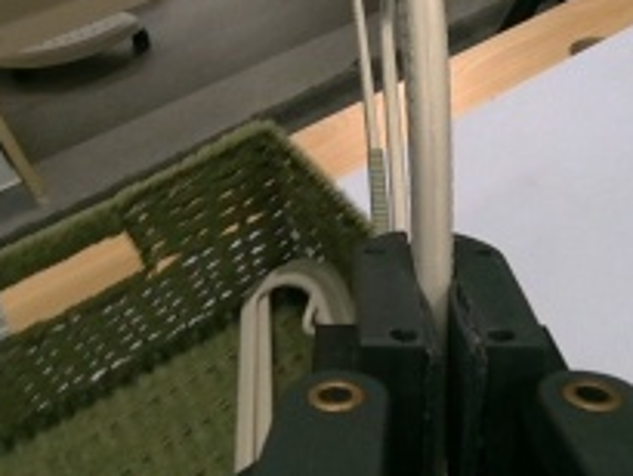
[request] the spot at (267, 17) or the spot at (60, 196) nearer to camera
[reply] The spot at (60, 196).
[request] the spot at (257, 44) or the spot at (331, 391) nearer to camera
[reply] The spot at (331, 391).
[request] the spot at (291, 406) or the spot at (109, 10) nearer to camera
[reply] The spot at (291, 406).
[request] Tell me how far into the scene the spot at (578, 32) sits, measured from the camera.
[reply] 0.64 meters.
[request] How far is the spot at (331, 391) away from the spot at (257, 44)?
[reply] 1.89 meters.
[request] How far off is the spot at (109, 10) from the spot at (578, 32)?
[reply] 1.07 meters.
